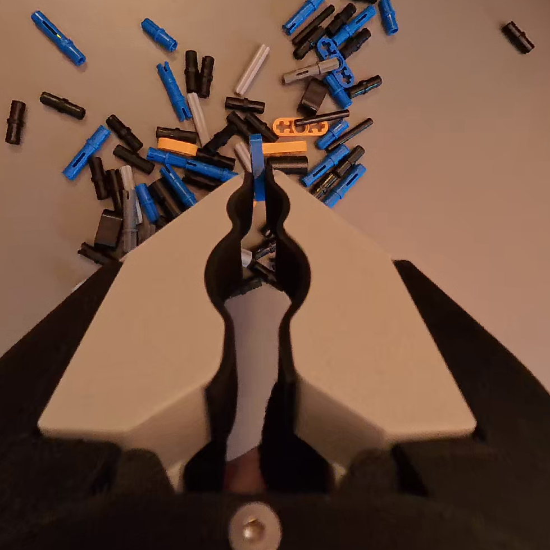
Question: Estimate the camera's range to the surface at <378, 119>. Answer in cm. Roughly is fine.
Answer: 19 cm

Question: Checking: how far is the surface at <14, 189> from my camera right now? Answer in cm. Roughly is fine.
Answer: 17 cm

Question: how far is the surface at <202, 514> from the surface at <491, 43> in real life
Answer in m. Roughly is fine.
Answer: 0.22 m

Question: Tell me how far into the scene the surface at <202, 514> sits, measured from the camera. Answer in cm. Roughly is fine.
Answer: 5 cm

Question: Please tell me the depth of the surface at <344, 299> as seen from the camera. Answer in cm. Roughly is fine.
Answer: 9 cm

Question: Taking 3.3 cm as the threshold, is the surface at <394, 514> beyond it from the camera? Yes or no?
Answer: yes

